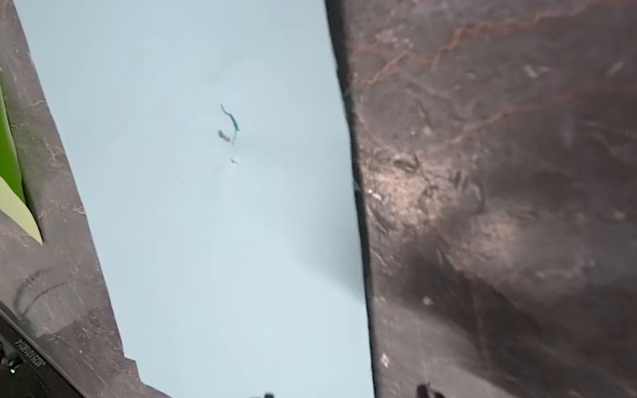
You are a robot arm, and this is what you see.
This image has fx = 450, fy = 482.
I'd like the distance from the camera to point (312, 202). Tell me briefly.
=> Depth: 11.5 cm.
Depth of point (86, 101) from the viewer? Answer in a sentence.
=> It's roughly 17.0 cm from the lens.
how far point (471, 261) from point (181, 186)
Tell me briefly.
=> Looks like 9.9 cm.
